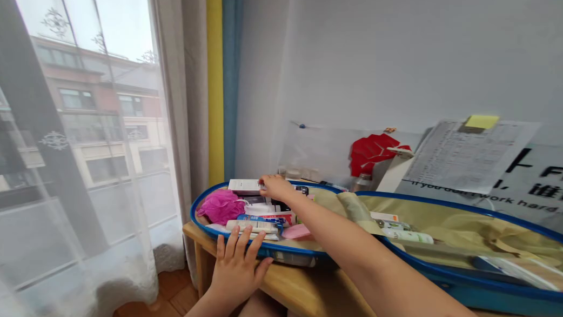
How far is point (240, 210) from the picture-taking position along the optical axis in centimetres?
44.2

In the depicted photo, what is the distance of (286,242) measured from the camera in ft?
1.19

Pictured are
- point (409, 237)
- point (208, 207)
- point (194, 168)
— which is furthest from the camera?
point (194, 168)

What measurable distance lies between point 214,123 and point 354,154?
618mm

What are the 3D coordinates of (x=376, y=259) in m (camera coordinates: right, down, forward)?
(0.112, 0.162, 0.225)

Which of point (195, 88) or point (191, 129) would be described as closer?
point (195, 88)

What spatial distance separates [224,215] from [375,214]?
0.46 meters

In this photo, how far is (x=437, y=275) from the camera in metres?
0.32

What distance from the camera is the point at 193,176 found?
695mm

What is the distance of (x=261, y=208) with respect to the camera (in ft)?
1.58

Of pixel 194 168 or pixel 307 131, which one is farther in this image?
pixel 307 131

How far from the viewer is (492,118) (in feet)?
2.06

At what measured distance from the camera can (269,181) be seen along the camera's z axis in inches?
18.43

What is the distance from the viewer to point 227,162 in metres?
0.80

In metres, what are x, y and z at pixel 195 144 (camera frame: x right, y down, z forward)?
(-0.353, -0.076, 0.649)

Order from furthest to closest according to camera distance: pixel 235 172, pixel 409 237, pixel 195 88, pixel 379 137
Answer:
pixel 235 172 → pixel 379 137 → pixel 195 88 → pixel 409 237

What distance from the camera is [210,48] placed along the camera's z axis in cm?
53.3

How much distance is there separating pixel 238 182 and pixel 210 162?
0.849 ft

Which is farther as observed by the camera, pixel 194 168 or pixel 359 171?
pixel 359 171

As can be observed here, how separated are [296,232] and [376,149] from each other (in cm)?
58.1

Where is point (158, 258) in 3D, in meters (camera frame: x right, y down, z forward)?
(-0.722, 0.773, 0.889)

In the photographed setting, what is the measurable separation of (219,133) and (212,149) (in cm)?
9.5

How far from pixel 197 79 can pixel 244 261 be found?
0.69 metres
